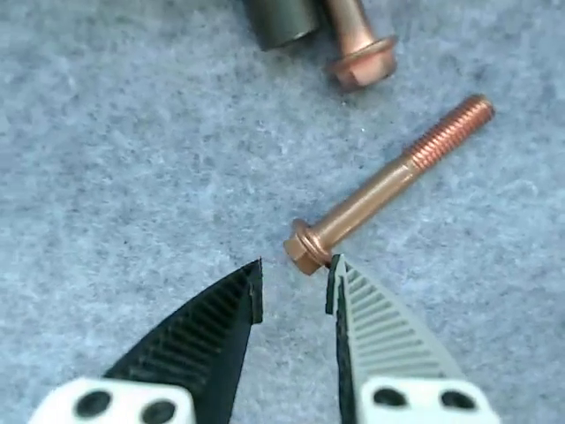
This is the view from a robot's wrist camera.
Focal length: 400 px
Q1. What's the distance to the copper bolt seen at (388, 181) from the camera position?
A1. Around 12.2 cm.

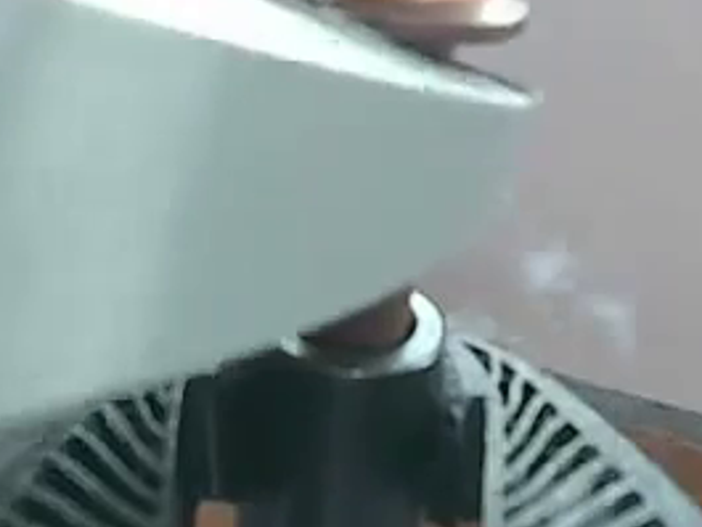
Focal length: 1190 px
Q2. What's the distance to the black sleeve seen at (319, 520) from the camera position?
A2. Around 11.4 cm.

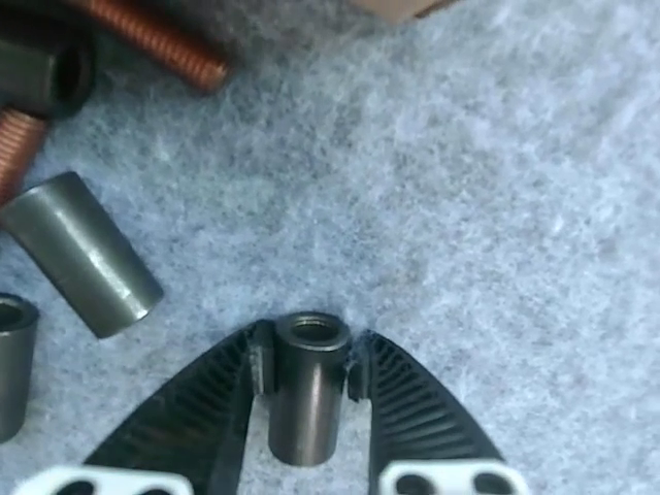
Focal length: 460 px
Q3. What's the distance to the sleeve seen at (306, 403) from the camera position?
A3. Around 11.2 cm.

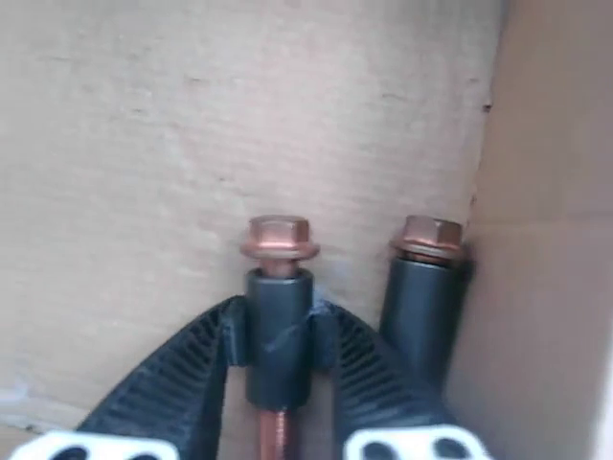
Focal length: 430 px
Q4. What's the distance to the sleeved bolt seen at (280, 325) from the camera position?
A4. Around 11.2 cm.

